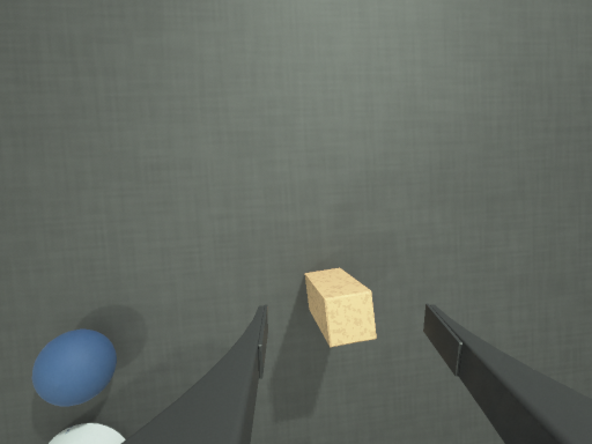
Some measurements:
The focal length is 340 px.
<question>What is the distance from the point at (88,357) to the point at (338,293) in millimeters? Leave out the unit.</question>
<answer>137</answer>
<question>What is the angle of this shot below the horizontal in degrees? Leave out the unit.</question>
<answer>82</answer>
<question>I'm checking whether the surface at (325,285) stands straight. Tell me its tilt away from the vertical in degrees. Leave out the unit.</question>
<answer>0</answer>
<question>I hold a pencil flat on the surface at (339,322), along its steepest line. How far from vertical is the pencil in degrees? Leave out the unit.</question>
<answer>90</answer>
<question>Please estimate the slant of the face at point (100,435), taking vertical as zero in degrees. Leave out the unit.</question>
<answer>0</answer>
